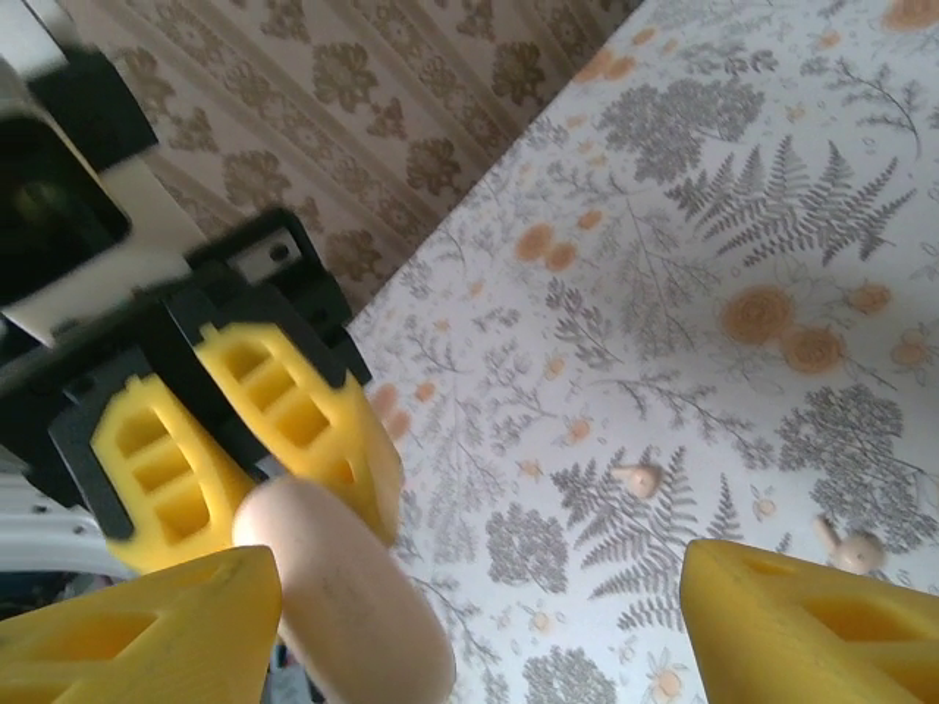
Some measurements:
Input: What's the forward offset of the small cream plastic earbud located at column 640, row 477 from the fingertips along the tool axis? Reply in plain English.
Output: Looking down the gripper's axis, the fingertips are behind the small cream plastic earbud located at column 640, row 477 by 0.200 m.
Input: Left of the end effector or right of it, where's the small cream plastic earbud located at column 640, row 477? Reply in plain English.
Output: In this image, the small cream plastic earbud located at column 640, row 477 sits on the gripper's right.
